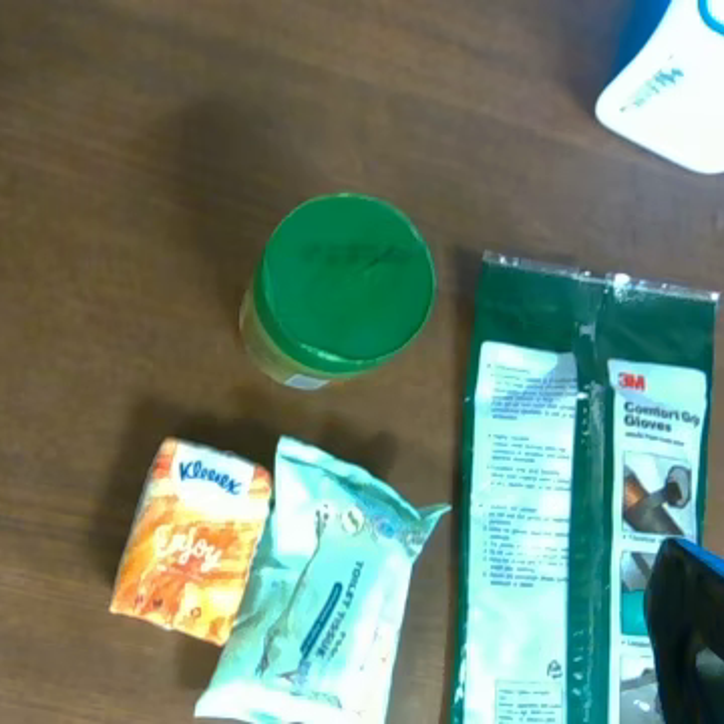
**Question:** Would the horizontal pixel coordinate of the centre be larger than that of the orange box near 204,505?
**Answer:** yes

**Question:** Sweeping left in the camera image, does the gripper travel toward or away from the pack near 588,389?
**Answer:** away from

